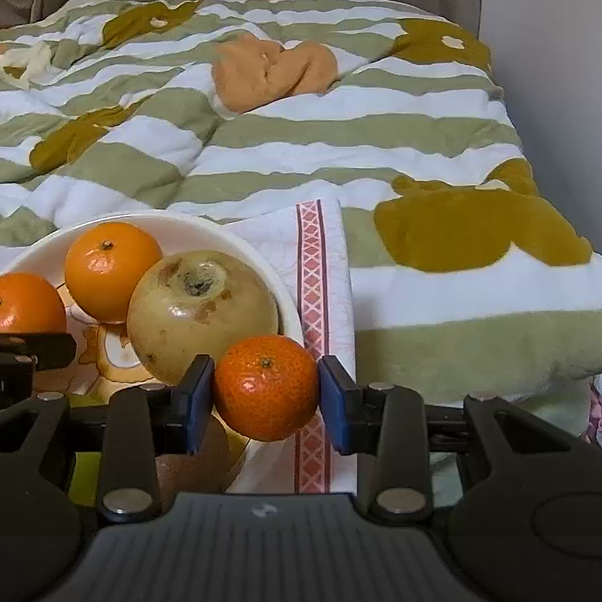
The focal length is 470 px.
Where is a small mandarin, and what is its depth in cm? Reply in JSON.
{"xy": [266, 386], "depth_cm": 12.6}
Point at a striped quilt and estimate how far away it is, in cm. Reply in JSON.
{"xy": [193, 133], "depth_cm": 67.1}
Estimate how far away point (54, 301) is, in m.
0.231
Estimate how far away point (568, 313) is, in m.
0.348
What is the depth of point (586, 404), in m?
0.440
